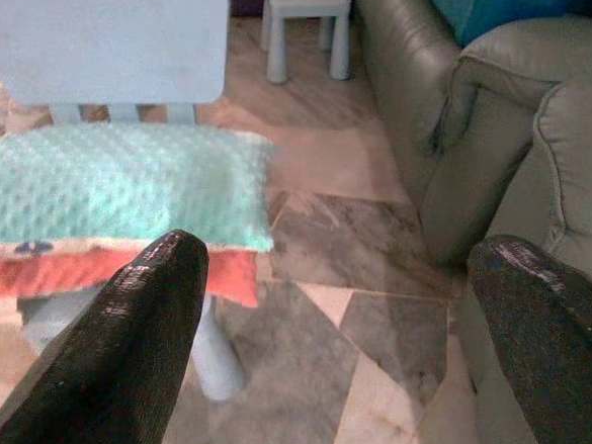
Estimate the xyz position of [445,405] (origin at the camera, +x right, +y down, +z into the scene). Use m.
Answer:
(0.302, 0.369, 0.815)

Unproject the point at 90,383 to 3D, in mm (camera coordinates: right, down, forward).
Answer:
(-27, 22, 56)

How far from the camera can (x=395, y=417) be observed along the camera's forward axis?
2.629 feet

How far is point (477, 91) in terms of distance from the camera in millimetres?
713

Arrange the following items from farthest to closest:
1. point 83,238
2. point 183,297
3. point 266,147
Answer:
1. point 266,147
2. point 83,238
3. point 183,297

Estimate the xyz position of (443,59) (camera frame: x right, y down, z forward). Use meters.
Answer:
(0.300, -0.330, 0.824)

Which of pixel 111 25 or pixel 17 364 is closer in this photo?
pixel 111 25

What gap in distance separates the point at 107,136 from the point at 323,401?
0.62 m

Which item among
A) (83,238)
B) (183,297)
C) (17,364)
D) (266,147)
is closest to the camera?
(183,297)

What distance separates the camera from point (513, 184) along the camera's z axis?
605mm

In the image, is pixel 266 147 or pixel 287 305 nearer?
pixel 266 147

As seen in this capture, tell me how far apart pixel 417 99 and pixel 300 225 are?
0.44 metres

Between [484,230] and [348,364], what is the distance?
0.39 meters

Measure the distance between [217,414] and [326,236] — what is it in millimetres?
501

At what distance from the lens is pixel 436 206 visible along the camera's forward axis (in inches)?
36.61

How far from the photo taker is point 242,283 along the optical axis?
63.1cm

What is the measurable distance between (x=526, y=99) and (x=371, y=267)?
0.54m

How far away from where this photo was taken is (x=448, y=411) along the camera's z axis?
80.9cm

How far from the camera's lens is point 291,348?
0.89 metres

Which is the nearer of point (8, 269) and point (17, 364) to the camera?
point (8, 269)

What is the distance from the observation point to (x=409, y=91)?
37.33 inches

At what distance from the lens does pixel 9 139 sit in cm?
61.5

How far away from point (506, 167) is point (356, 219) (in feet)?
1.66
